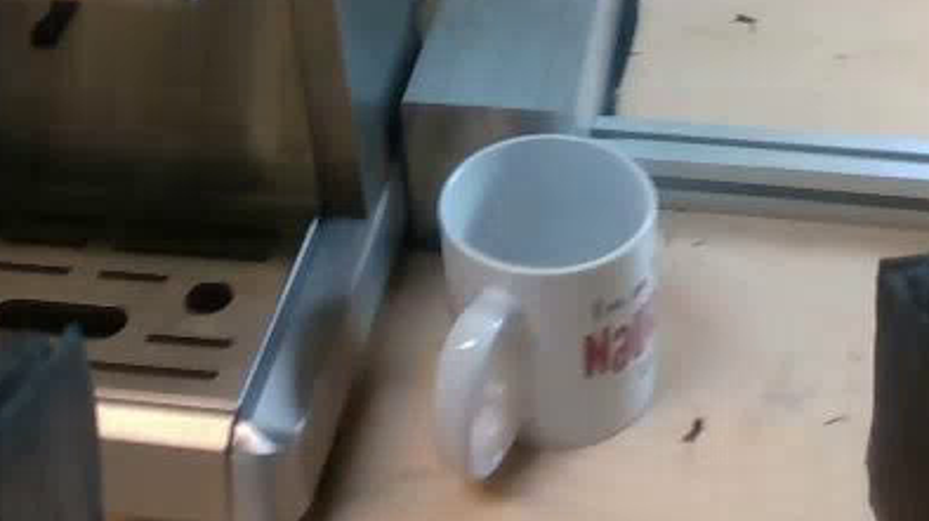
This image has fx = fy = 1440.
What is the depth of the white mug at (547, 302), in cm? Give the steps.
Real span ≈ 11.8 cm
Opposite edges: (546, 445), (550, 138)
Apparent span = √((550 - 546)² + (445 - 138)²) = 307 px
Distance from the camera = focal length × real span / apparent span = 1440 × 11.8 / 307 = 55.3 cm
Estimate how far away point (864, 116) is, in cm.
72.0
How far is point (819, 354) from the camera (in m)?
0.590
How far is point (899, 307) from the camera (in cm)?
10.4
